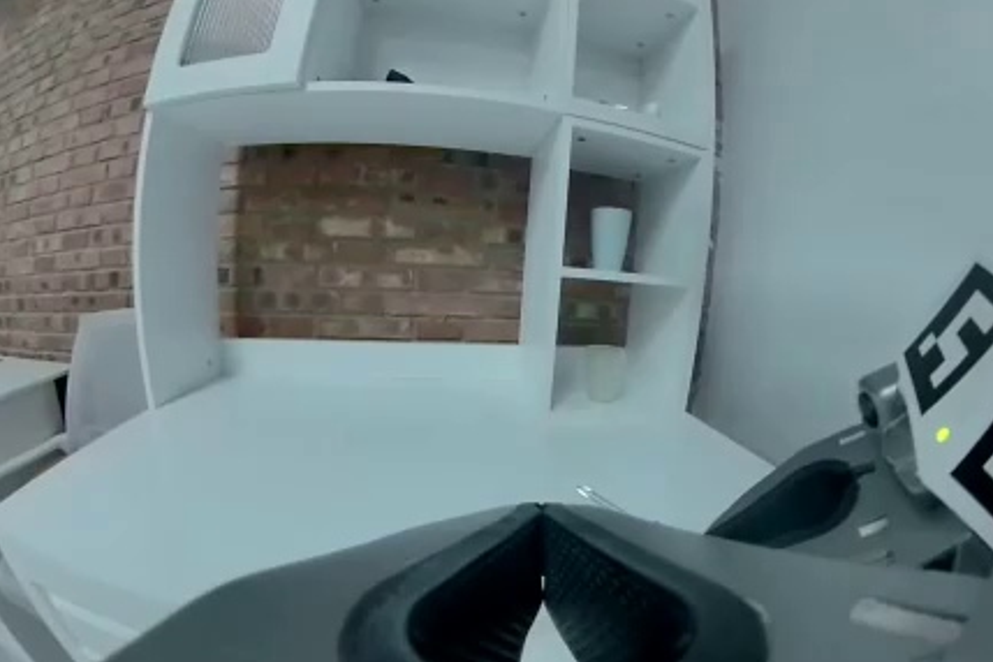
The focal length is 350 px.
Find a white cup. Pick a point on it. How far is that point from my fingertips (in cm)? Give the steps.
Where the fingertips would meet: at (574, 499), depth: about 11.0 cm
White cup: at (612, 223), depth: about 64.3 cm
Forward = object depth - fingertip depth = 64.3 - 11.0 = 53.3 cm
Right of the fingertips: about 10.9 cm
Down from the fingertips: about -27.6 cm
Straight-line distance = sqrt(forward^2 + right^2 + down^2) = sqrt(53.3^2 + 10.9^2 + (-27.6)^2) = 61.0 cm
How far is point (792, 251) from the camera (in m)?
0.75
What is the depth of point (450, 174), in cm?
75.9
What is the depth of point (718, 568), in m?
0.06
